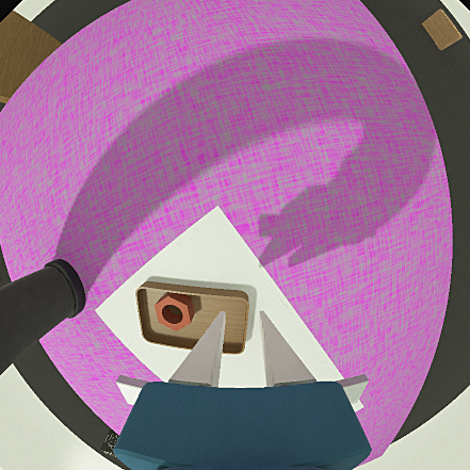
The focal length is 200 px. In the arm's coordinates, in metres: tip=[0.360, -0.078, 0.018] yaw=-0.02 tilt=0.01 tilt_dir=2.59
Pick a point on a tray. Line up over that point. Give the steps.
Tray: at (200, 315)
Going straight down, the gripper lands at: (242, 285)
Error right in the image ≈ -0.048 m
Error up in the image ≈ -0.038 m
Image right, in the arm's axes = (cos(yaw), sin(yaw)) = (cos(-0.02), sin(-0.02)) = (1.000, -0.020)
Image up, in the arm's axes = (-sin(yaw), cos(yaw)) = (0.020, 1.000)
Move = error right × image right + error up × image up = -0.048 × (1.000, -0.020) + (-0.038) × (0.020, 1.000) = (-0.049, -0.037) m
Target = tip + move = (0.360, -0.078) + (-0.049, -0.037) = (0.311, -0.115) m
Length of the move = √((-0.049)² + (-0.037)²) = 0.061 m
Lined up already (within 0.02 m)? 0.061 ≥ 0.02, so no
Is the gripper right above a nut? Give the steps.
Nut: at (174, 318)
Going straight down, the gripper lands at: (242, 285)
Error right in the image ≈ -0.078 m
Error up in the image ≈ -0.039 m
Image right, in the arm's axes = (cos(yaw), sin(yaw)) = (cos(-0.02), sin(-0.02)) = (1.000, -0.020)
Image up, in the arm's axes = (-sin(yaw), cos(yaw)) = (0.020, 1.000)
Move = error right × image right + error up × image up = -0.078 × (1.000, -0.020) + (-0.039) × (0.020, 1.000) = (-0.079, -0.037) m
Target = tip + move = (0.360, -0.078) + (-0.079, -0.037) = (0.281, -0.115) m
Length of the move = √((-0.079)² + (-0.037)²) = 0.087 m
Lined up (within 0.02 m)? 0.087 ≥ 0.02, so no
